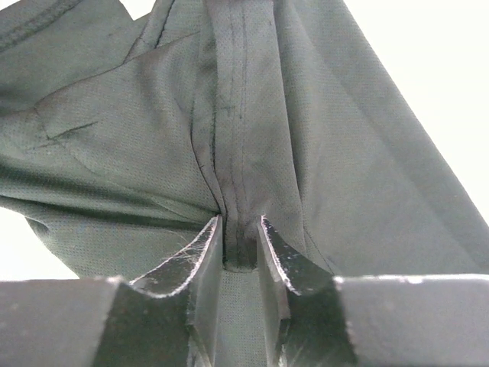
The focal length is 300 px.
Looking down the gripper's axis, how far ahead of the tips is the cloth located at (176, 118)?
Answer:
0.039 m
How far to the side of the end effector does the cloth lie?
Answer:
left: 0.031 m
